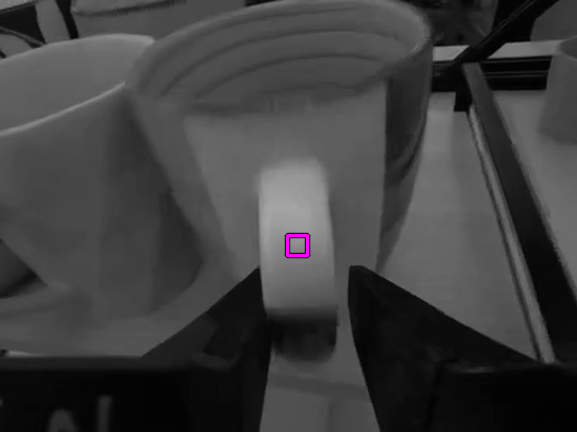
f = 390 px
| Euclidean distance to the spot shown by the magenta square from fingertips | 3 cm. |
